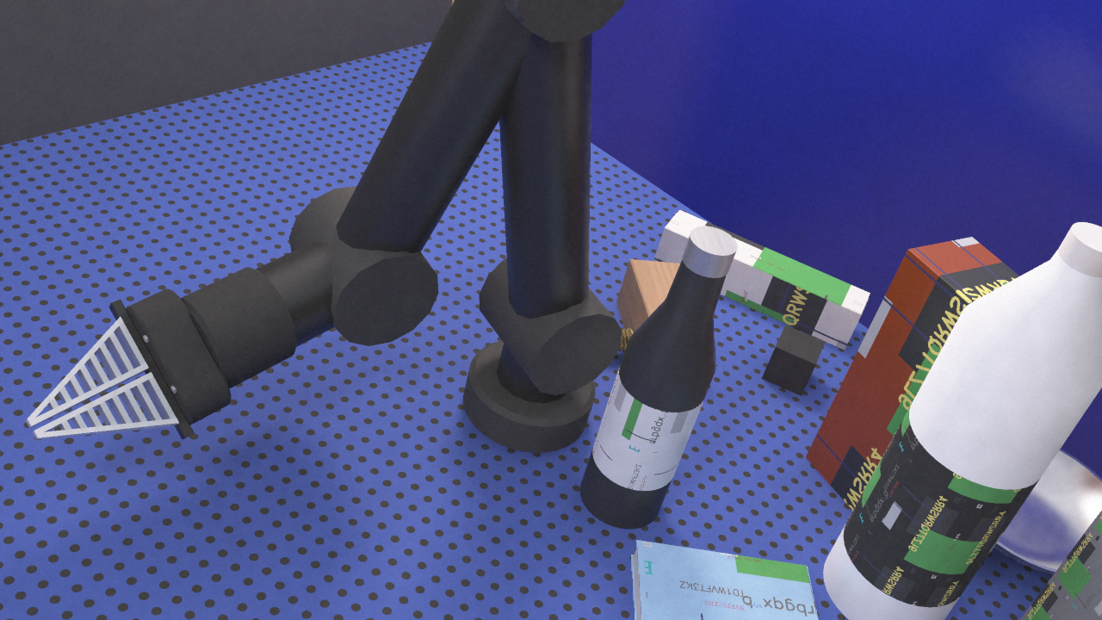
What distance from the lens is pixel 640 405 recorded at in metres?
0.759

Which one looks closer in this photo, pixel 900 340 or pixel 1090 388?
pixel 1090 388

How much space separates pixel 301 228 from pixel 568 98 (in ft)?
0.694

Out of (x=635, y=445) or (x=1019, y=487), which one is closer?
(x=1019, y=487)

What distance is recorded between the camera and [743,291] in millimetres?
1064

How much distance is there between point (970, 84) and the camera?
126.7 centimetres

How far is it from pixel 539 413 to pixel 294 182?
0.372 meters

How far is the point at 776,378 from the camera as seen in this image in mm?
987

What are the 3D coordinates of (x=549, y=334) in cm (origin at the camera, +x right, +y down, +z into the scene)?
(-0.1, 1.7, 79.3)

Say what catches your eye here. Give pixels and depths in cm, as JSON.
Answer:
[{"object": "box", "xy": [777, 285], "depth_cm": 104.6}, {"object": "bottle", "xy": [659, 390], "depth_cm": 74.7}]

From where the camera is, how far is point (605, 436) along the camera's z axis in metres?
0.796

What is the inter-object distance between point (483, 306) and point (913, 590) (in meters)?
0.351

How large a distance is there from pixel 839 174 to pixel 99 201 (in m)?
0.849

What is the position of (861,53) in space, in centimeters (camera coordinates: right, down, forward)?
(35.6, -29.4, 134.3)

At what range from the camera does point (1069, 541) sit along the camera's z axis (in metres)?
0.910

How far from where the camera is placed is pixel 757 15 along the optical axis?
4.660 ft

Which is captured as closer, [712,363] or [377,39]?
[712,363]

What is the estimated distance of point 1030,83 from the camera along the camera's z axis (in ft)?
4.009
